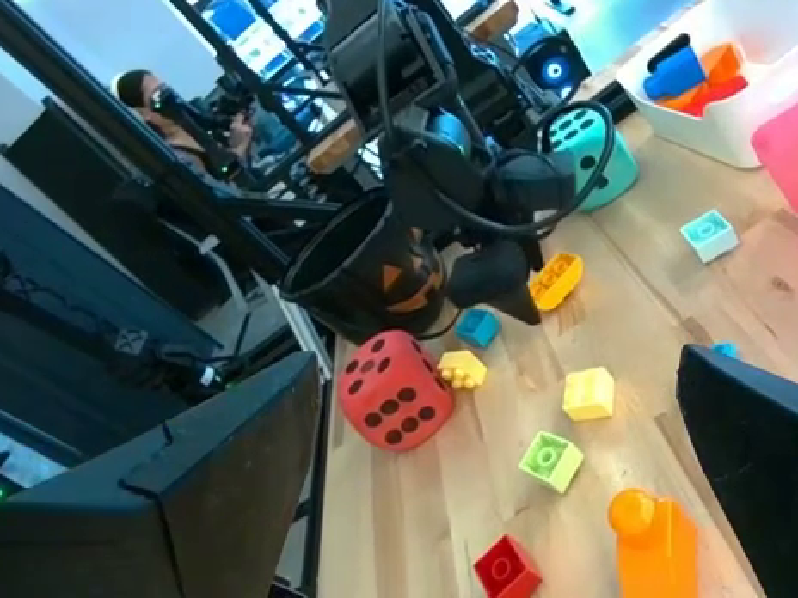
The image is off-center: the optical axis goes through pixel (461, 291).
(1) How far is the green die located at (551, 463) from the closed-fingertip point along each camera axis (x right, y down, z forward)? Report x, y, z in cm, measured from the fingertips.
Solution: (5.4, 10.6, 28.3)
